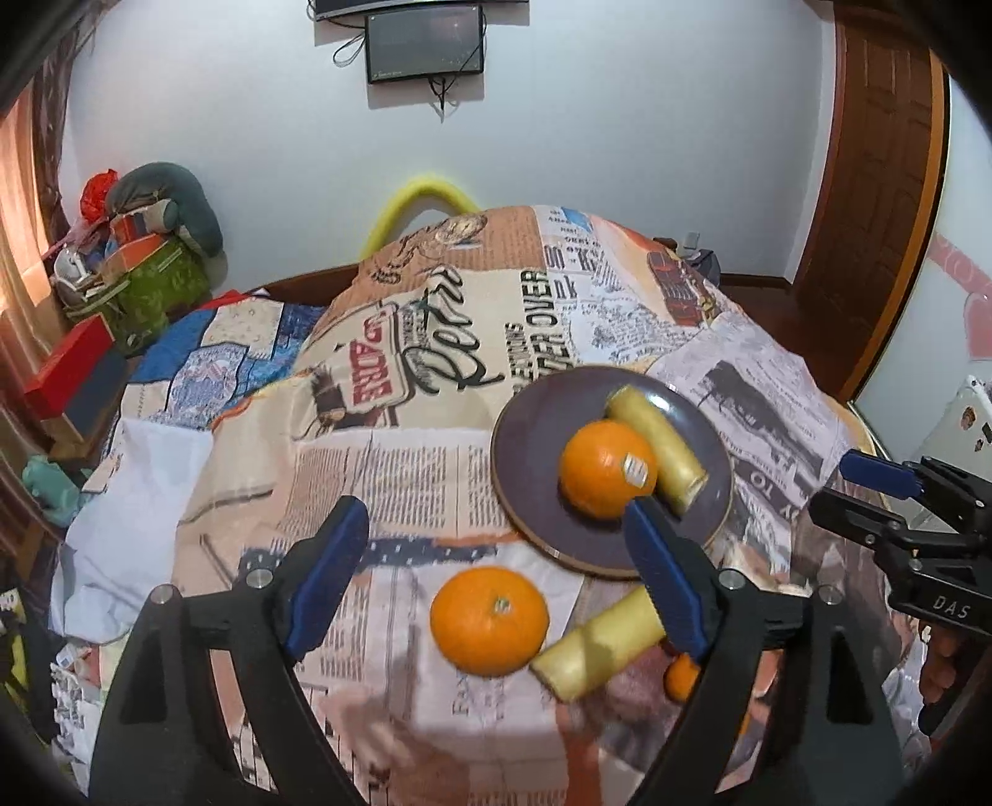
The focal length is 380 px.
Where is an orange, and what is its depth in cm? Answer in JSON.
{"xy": [607, 465], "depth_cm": 22.5}
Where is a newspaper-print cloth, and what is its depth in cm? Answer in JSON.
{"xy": [477, 306], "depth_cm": 50.2}
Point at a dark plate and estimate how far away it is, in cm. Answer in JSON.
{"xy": [532, 432], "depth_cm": 29.8}
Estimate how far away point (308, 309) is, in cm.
84.7
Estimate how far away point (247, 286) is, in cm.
135.5
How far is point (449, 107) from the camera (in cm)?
106.5
